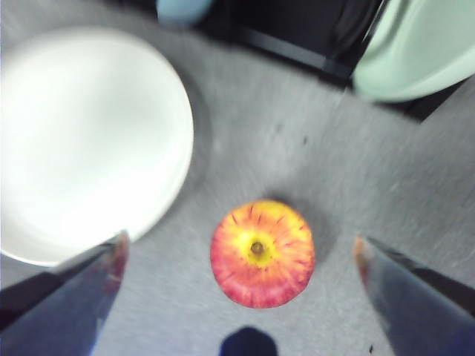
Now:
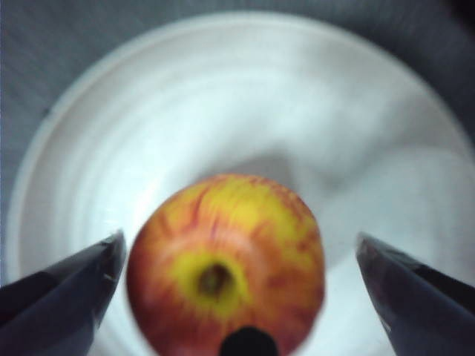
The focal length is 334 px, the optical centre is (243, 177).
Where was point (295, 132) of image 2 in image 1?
[100, 86]
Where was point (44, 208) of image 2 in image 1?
out of view
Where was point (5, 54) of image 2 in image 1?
out of view
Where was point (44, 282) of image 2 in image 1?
on the gripper
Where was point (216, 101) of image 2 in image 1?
[59, 84]
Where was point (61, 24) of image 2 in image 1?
out of view
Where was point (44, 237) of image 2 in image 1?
out of view
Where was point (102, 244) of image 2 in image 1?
on the gripper
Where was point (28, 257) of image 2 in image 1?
out of view
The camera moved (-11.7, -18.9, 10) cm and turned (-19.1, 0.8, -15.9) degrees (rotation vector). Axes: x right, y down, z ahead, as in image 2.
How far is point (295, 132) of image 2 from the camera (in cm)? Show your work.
Match in image 1: (100, 86)
Lens distortion: small
Corrected for the turn = (100, 86) rotated by (19.1, -0.8, 15.9) degrees = (120, -98)
Parallax in y = -98 - 132 = -230 px
Pixels from centre = -98 - 177 = -275 px
Depth = (focal length * move down - pixels from centre * move ahead) / parallax = (334 * (-18.9) - (-275) * 10) / (-230) = (-6312.6 - (-2750)) / (-230) = -3562.6 / (-230) = 15.5 cm
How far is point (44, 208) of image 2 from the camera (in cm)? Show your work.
Match in image 1: out of view, so can't triangulate
Depth: about 14.8 cm
